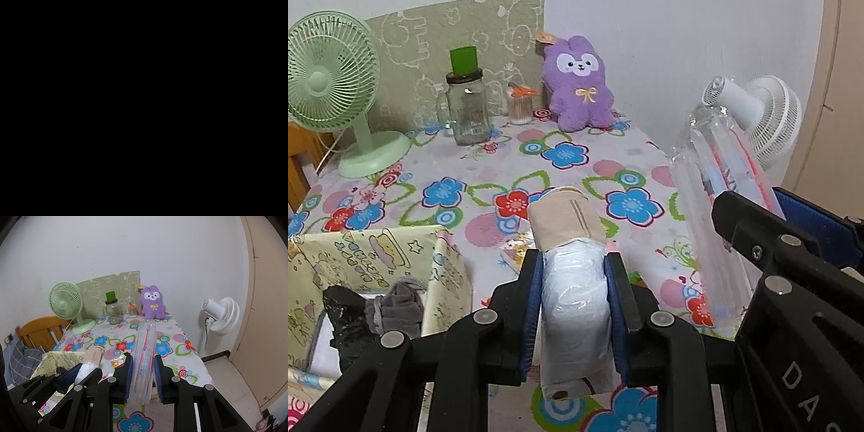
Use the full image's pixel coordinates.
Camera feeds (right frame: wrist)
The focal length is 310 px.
Query: I'm curious how wide the beige roll at (563, 223) is. Answer in cm. Tell me briefly.
Result: Probably around 3 cm.
Query: Depth reading at the beige roll at (563, 223)? Answer in cm. Tell me briefly.
Result: The depth is 12 cm.
Query: closer to camera: the white pack at (574, 310) or the grey sock at (399, 310)? Tell me briefly.
Result: The white pack is nearer the lens.
Query: What distance is the white fan at (761, 115) from the camera at? Answer in cm. Tell me briefly.
Result: The depth is 68 cm.
